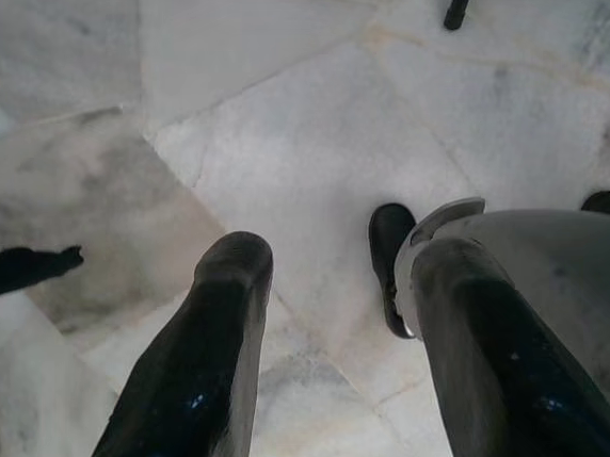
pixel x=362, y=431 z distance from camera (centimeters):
63.3
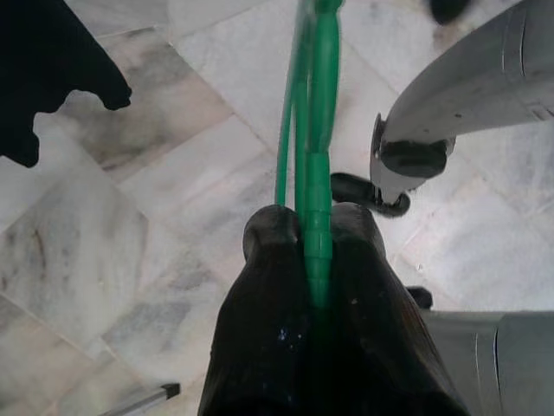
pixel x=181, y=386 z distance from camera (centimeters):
71.5
